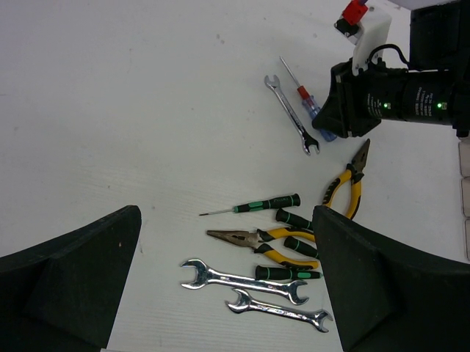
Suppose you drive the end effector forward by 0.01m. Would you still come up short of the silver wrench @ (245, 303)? Yes
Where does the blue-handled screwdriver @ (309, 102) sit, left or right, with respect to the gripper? right
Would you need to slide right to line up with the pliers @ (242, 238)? Yes
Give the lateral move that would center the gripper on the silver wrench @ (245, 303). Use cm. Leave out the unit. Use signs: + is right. 1.7
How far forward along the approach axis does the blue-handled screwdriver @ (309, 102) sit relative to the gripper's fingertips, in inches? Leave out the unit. 12.2
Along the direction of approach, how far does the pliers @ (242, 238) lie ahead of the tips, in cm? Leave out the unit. 10.1
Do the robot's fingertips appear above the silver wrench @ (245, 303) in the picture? Yes
